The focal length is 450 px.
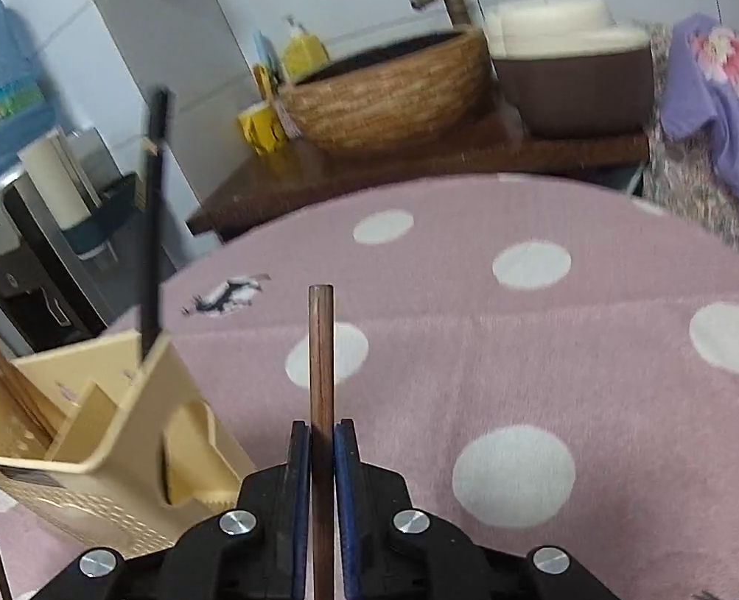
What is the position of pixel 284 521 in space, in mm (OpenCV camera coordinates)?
(-15, 41, 75)

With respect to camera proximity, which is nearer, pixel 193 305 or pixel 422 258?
pixel 422 258

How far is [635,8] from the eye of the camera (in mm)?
723

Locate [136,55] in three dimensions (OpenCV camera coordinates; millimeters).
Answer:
(-431, -480, 694)

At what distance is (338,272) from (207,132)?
0.619m

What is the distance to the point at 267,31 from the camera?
960 mm

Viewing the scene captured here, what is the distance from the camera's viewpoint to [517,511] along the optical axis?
21.8 cm

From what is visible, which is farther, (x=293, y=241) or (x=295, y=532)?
(x=293, y=241)

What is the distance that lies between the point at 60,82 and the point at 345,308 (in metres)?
0.824

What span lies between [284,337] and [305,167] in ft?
1.541

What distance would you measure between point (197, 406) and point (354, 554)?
5.26 inches

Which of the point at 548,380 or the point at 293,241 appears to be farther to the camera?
the point at 293,241

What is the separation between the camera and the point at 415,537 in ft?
0.231

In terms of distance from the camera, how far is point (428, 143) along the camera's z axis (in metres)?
0.681

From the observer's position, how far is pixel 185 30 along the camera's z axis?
2.680 ft

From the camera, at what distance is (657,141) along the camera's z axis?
514mm

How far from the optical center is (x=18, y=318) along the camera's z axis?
81.2 cm

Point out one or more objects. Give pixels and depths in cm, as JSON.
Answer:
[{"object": "brown chopstick", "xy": [321, 359], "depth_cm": 11.8}]
